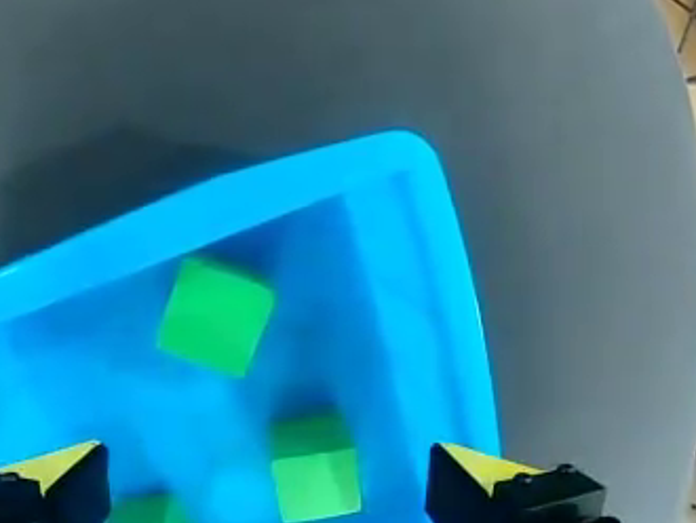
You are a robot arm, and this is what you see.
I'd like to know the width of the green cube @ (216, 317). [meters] 0.029 meters
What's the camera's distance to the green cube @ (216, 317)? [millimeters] 130 millimeters
